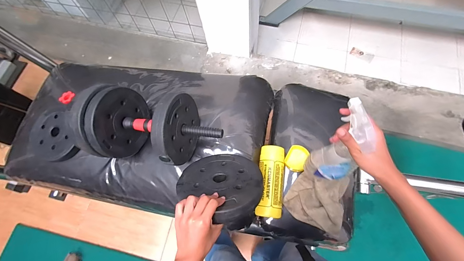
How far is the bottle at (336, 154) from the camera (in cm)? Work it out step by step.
Edges: (363, 106), (314, 175)
True size ~ 16.7 cm
Size in pixels = sqrt((363 - 314)**2 + (175 - 106)**2) = 85 px
Focal length ~ 220 px
Depth = focal length * true size / size in pixels = 220 * 16.7 / 85 = 43.2 cm
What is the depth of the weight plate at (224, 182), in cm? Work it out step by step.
Edges: (176, 189), (263, 189)
True size ~ 19.8 cm
Size in pixels = 263 - 176 = 87 px
Depth = focal length * true size / size in pixels = 220 * 19.8 / 87 = 50.1 cm
